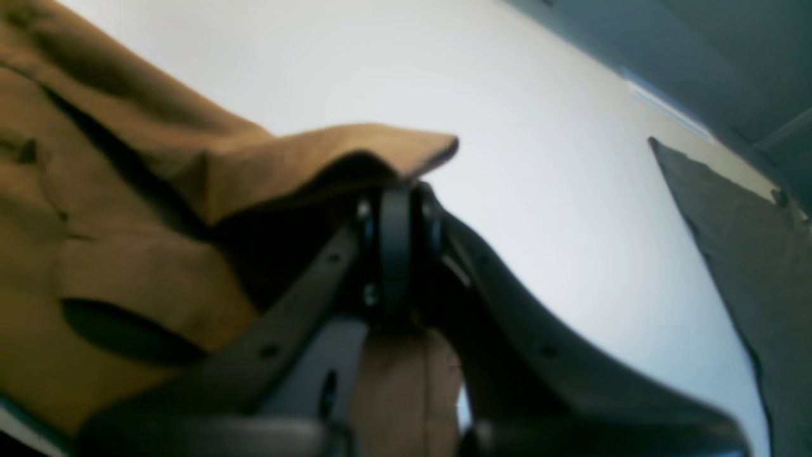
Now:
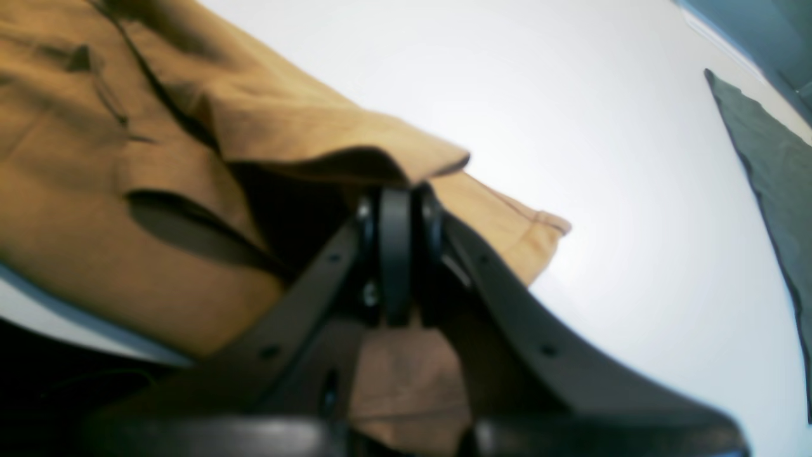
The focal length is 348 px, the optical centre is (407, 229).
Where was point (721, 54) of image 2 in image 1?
[667, 120]
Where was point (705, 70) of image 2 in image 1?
[649, 137]
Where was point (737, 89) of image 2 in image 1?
[682, 153]
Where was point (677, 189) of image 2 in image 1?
[632, 255]
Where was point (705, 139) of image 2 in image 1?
[656, 203]
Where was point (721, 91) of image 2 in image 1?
[665, 156]
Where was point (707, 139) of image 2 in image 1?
[658, 203]
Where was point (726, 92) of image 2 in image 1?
[670, 158]
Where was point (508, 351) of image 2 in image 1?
on the gripper
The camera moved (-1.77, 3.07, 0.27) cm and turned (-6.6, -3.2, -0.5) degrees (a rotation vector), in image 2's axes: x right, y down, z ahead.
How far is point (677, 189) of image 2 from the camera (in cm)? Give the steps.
Same point in image 1: (632, 255)
Lens distortion: small
With the camera's turn undone = (632, 255) rotated by (6.6, 3.2, 0.5) degrees = (660, 217)
Shift in y = 217 - 189 = 28 px
Pixels from centre = 217 - 229 = -12 px
Depth = (focal length * move down - pixels from centre * move ahead) / shift = (348 * 3.07 - (-12) * 0.27) / 28 = (1068.36 - (-3.24)) / 28 = 1071.6 / 28 = 38.3 cm
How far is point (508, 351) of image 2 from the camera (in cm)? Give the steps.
Same point in image 1: it moves with the camera, so can't triangulate
Depth: about 6.0 cm
